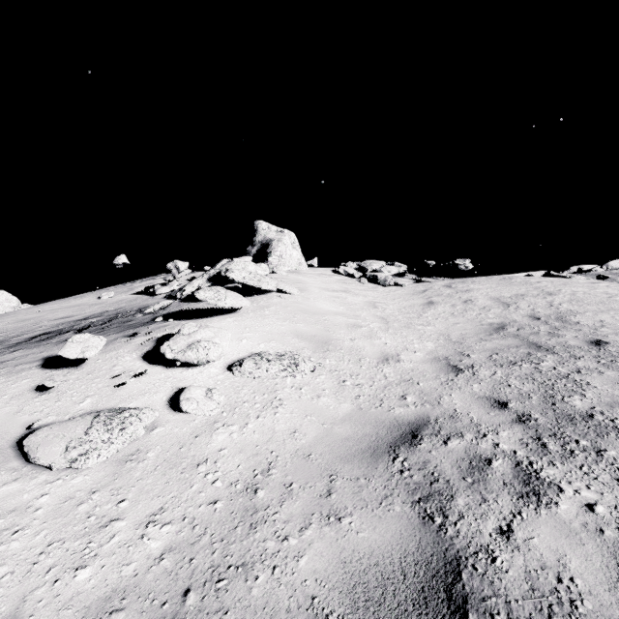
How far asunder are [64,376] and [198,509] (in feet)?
10.7

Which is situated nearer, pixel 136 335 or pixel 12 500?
pixel 12 500

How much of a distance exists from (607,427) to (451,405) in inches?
56.6

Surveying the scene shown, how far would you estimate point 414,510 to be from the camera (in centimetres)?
228

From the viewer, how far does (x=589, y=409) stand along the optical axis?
3469mm

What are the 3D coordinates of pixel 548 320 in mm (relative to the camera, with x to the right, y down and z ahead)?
(6206, 288, 8023)

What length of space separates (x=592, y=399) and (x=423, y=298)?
7455 mm

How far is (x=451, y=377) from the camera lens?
480cm

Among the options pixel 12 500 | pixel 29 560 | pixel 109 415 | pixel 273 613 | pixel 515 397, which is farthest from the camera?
pixel 515 397

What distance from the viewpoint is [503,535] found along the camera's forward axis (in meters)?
2.00

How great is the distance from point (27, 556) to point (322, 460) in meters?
2.26

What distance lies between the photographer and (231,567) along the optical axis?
1.98 m

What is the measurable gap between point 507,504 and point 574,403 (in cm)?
219

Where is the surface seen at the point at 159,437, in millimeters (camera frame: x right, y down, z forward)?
(-1613, 1375, 3320)

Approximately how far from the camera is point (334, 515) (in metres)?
2.31

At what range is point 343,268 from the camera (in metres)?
14.9

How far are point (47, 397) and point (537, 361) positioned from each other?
23.8ft

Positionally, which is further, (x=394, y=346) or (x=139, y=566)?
(x=394, y=346)

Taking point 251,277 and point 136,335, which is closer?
point 136,335

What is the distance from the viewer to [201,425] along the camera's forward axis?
350 cm

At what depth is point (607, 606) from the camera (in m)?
1.55

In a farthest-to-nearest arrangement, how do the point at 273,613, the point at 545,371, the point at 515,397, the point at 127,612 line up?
1. the point at 545,371
2. the point at 515,397
3. the point at 127,612
4. the point at 273,613

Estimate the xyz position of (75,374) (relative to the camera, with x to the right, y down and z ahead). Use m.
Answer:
(-3.35, 0.94, 4.44)
